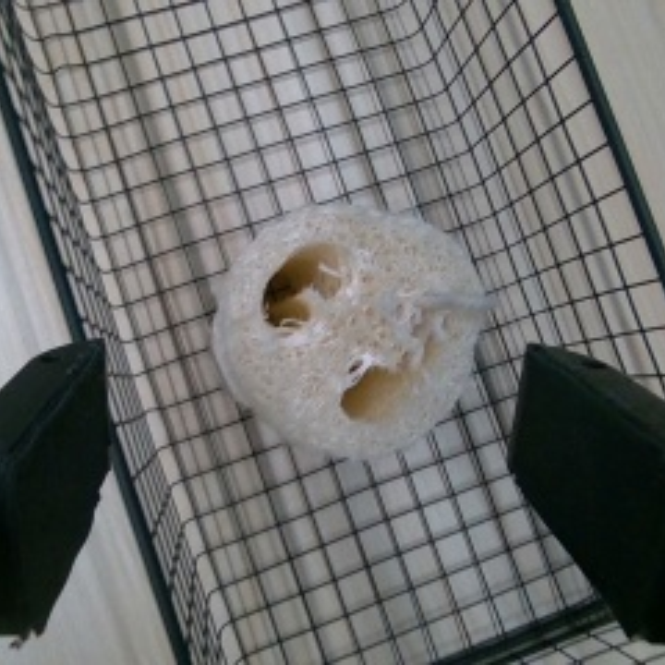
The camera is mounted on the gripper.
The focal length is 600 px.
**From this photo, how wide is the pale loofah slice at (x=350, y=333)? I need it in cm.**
6.1

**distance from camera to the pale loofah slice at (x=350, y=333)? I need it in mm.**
141

